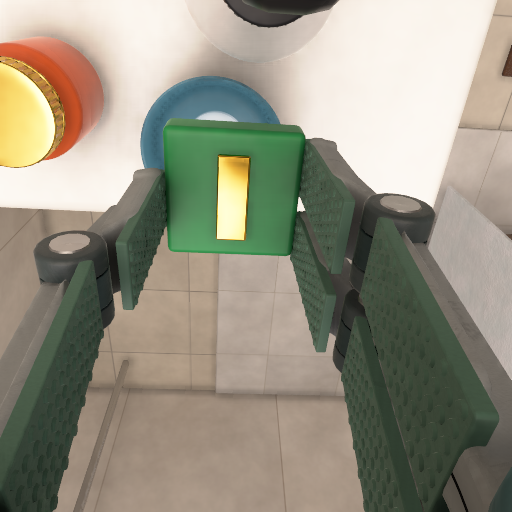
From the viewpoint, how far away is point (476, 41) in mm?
325

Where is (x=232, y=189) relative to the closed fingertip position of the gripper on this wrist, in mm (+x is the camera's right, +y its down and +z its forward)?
(0, -15, 8)

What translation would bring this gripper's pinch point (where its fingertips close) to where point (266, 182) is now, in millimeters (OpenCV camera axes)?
(14, -18, 10)

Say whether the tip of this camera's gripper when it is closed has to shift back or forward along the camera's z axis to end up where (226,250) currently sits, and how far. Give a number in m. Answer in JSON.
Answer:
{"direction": "forward", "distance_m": 0.027}

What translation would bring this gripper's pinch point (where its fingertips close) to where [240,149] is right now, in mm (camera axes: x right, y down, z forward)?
(3, -30, 3)

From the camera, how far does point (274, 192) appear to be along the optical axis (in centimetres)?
18.8

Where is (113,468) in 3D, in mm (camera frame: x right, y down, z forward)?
(-484, 722, 1439)

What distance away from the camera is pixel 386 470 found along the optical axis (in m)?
0.091

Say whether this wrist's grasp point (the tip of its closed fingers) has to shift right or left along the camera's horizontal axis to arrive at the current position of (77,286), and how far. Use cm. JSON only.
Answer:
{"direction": "left", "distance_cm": 3.5}

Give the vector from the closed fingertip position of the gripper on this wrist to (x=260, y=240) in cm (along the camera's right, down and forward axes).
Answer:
(1.2, 0.7, 2.5)

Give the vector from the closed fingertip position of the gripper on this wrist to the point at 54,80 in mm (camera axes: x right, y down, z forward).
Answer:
(-118, -97, 93)

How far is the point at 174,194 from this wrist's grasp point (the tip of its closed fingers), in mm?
31

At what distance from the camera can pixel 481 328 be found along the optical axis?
3.471 ft

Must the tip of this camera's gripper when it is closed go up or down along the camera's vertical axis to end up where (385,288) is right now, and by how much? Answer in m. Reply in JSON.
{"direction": "down", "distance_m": 0.022}

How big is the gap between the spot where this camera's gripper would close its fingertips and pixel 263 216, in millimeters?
23

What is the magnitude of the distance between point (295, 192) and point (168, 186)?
0.184 feet

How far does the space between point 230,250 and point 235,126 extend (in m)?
0.057

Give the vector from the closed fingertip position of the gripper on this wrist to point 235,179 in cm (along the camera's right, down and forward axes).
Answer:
(0.1, -1.9, 0.6)

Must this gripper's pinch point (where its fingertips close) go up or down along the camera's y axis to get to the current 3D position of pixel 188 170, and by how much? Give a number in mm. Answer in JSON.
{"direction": "up", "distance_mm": 22}

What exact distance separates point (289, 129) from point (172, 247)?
0.076 meters
